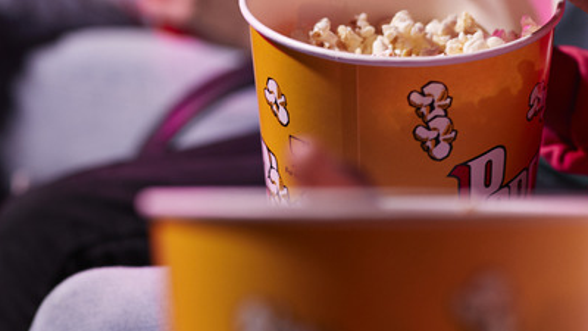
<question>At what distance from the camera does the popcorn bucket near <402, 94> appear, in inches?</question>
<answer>35 inches</answer>
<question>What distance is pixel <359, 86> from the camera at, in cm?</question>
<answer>90 centimeters</answer>
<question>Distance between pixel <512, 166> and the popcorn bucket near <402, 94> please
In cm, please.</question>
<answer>10 centimeters</answer>
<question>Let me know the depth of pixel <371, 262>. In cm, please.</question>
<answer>72 centimeters</answer>
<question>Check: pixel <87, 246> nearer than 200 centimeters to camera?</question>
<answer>Yes</answer>
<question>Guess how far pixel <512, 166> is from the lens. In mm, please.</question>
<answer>948 millimeters</answer>
